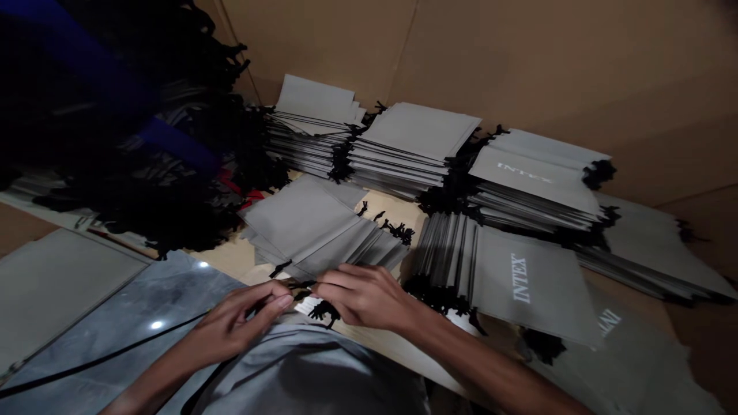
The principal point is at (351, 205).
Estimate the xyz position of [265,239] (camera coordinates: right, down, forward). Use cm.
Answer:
(-15.3, 8.0, 32.1)

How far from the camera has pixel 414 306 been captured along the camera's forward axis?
0.771 ft

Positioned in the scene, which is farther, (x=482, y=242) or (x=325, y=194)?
(x=325, y=194)

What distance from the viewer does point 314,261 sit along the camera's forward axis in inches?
12.01

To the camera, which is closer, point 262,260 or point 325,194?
point 262,260

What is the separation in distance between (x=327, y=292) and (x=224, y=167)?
28.8 centimetres

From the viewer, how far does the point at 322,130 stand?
37.7 centimetres

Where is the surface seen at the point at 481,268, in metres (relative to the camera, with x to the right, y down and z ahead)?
(0.203, 0.131, 0.283)

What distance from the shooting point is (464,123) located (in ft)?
1.153

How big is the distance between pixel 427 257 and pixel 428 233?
0.067 metres

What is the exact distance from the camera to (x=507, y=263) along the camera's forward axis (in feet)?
1.005

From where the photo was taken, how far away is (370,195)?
0.426m

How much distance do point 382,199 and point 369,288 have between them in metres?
0.260

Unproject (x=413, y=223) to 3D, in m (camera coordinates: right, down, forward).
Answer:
(0.131, 0.052, 0.390)

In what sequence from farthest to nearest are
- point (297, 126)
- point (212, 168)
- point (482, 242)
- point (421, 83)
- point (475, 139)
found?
point (421, 83), point (475, 139), point (297, 126), point (482, 242), point (212, 168)

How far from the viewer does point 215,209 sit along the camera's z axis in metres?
0.316

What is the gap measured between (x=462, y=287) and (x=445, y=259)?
5.2cm

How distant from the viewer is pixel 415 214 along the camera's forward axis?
0.406 meters

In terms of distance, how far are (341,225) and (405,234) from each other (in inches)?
4.90

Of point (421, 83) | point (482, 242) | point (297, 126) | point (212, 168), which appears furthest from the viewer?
point (421, 83)

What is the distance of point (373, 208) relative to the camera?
40.2cm

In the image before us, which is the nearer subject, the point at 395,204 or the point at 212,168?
the point at 212,168

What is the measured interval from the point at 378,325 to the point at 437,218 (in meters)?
0.257
